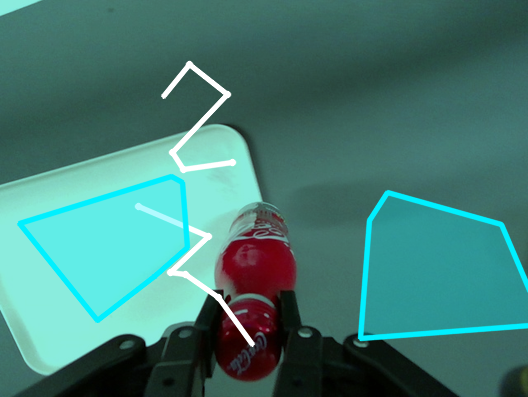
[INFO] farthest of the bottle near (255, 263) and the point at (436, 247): The point at (436, 247)
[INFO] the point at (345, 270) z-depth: 0.40 m
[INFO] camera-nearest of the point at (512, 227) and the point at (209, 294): The point at (209, 294)
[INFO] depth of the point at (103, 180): 0.38 m
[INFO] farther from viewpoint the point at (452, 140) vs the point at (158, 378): The point at (452, 140)
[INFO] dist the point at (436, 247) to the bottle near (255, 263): 0.32 m
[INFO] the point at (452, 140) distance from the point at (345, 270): 0.20 m
